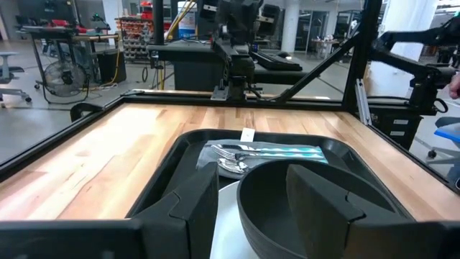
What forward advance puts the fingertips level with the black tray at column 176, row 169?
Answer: 289 millimetres
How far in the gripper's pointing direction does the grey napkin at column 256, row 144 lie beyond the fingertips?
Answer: 352 millimetres
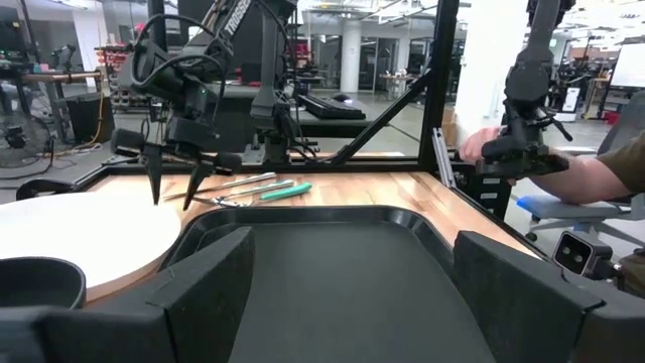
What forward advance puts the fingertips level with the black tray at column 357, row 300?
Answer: 202 millimetres
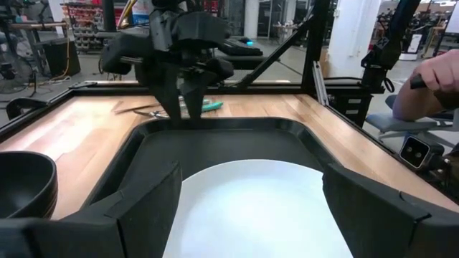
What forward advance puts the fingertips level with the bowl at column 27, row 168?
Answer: 155 millimetres
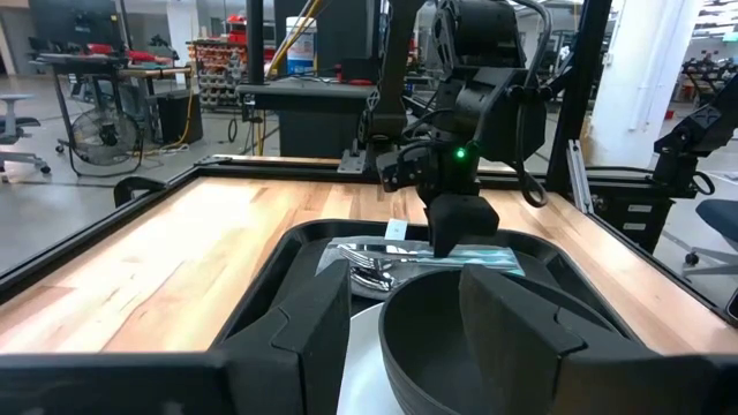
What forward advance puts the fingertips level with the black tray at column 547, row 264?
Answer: 340 millimetres
